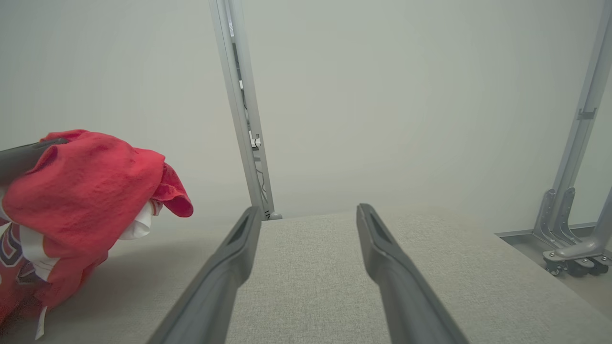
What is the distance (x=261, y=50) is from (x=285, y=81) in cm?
9.3

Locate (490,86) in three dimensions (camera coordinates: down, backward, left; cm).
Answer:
(-28.0, -62.4, -50.0)

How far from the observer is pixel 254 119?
0.670m

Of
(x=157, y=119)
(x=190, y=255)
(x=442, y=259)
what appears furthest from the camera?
(x=157, y=119)

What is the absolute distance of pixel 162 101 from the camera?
636 mm

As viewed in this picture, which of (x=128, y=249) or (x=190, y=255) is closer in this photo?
(x=190, y=255)

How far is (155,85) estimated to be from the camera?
2.038 feet

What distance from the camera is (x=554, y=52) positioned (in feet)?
1.919

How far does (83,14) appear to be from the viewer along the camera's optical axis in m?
0.552

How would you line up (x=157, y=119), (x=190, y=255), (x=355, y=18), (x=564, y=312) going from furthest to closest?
1. (x=157, y=119)
2. (x=355, y=18)
3. (x=190, y=255)
4. (x=564, y=312)

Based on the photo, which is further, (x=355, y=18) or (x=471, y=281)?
(x=355, y=18)

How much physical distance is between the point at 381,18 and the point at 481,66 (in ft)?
0.968

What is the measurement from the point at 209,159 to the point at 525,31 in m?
0.913

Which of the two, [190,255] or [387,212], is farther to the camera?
[387,212]

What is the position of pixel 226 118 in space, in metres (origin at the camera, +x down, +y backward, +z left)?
(-0.200, -0.660, 0.221)

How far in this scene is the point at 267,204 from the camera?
2.526 ft

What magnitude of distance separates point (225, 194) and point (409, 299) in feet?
2.407

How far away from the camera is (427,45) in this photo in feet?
1.941

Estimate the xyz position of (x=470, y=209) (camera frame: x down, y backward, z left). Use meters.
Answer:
(0.062, -0.762, -0.539)

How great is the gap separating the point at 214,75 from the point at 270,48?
0.163 meters

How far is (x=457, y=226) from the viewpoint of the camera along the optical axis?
1.295 ft

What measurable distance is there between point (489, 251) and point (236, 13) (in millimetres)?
720

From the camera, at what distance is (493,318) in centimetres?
22.9
